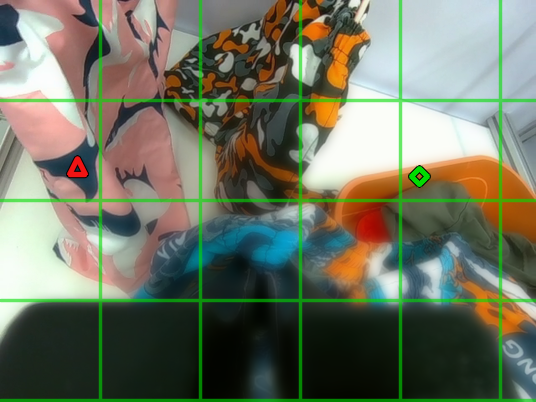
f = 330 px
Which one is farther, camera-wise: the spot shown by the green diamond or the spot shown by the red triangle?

the spot shown by the green diamond

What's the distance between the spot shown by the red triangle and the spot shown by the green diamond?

~424 mm

